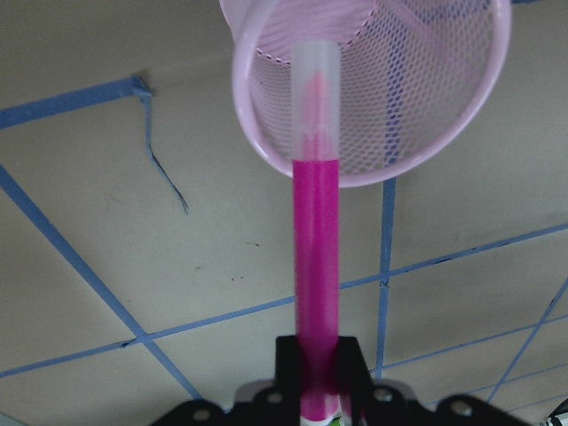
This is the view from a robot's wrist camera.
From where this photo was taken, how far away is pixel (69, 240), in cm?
Around 28.6 centimetres.
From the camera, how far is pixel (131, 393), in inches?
The camera is 18.6 inches from pixel (131, 393).
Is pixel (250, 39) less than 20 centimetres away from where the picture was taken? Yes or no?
Yes
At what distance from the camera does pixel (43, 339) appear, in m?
Looks like 0.362 metres.
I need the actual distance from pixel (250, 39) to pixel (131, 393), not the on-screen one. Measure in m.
About 0.471 metres.
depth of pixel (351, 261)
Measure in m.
About 0.375 metres.
